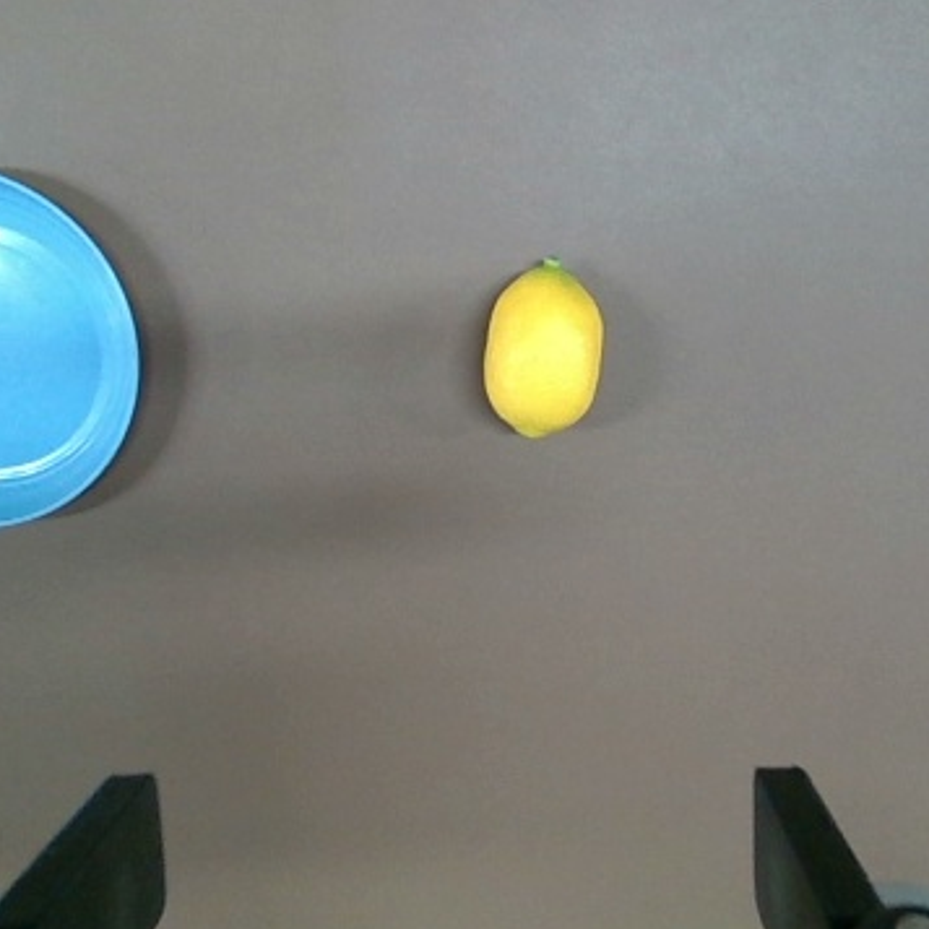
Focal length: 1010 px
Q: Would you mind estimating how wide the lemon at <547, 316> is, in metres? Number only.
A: 0.057
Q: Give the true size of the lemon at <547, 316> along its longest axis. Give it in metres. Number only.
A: 0.094
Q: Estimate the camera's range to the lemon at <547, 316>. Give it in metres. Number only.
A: 0.507
